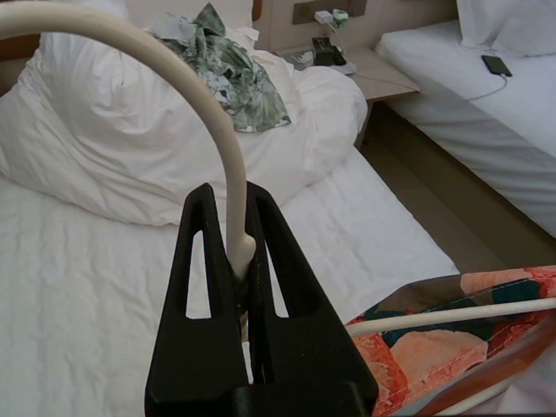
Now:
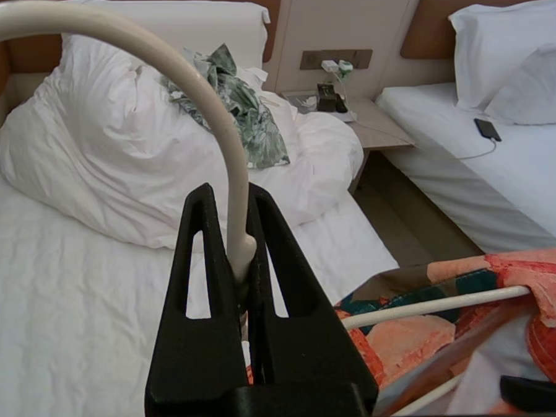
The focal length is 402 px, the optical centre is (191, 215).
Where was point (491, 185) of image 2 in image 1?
[504, 124]
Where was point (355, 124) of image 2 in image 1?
[356, 75]
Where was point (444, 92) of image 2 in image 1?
[447, 31]
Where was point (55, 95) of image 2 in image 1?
[39, 79]
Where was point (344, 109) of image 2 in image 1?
[342, 61]
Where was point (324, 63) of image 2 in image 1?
[317, 14]
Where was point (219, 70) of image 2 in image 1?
[207, 32]
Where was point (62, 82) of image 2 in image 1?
[44, 64]
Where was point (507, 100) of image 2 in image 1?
[515, 32]
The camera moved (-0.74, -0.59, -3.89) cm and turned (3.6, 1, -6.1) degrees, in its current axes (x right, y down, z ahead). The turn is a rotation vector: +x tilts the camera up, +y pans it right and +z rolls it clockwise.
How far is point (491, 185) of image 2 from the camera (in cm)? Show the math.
In image 1: (504, 124)
Lens distortion: too large to triangulate
Estimated depth: about 143.1 cm
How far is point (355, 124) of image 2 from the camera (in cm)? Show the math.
In image 1: (356, 75)
Lens distortion: small
With the camera's turn undone = (356, 75) rotated by (-3.6, -1, 6.1) degrees = (357, 121)
Disparity in y = 121 - 124 = -3 px, too small to triangulate
Estimated depth: about 185.8 cm
